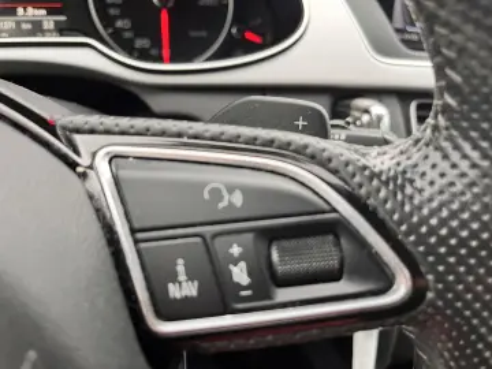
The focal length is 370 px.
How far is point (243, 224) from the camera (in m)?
0.08
